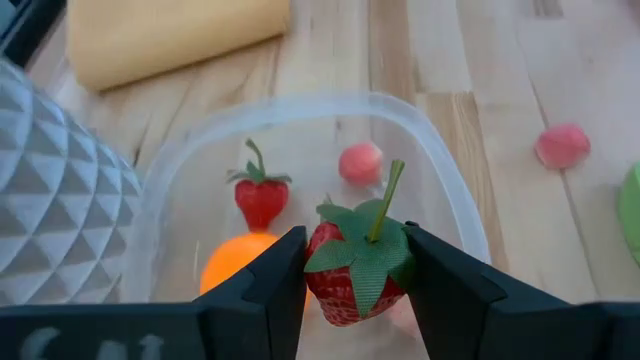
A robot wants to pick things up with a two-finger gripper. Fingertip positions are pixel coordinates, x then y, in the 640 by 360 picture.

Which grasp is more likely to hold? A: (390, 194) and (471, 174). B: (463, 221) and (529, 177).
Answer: A

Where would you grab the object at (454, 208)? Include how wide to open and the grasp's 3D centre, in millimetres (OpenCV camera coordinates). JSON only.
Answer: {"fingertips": [[403, 224], [476, 186]], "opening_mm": 51, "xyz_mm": [70, 13, 192]}

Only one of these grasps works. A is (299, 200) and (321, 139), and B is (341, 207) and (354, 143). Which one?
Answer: B

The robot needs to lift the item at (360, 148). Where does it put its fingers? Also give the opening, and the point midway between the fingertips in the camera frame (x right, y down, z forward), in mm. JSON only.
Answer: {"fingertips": [[351, 133], [352, 225]], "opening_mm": 68, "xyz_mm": [19, -5, 214]}

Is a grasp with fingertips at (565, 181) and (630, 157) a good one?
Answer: No

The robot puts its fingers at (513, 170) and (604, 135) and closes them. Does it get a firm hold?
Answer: Yes

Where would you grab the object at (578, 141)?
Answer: [[525, 127], [596, 175]]

